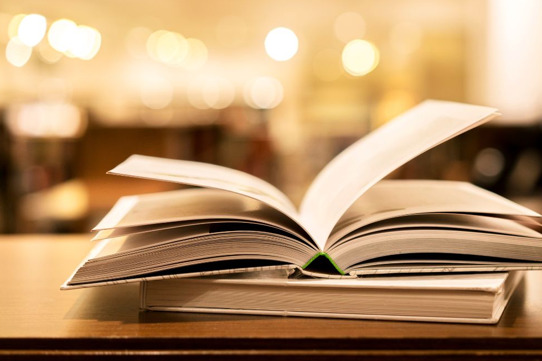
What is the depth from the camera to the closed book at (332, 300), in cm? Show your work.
Edges: (139, 295), (511, 295)
True span parallel to the image plane ≈ 27.9 cm
Span in the image = 511 - 139 = 372 px
Focal length ≈ 630 px
Depth = focal length * true span / span in the image = 630 * 27.9 / 372 = 47.2 cm
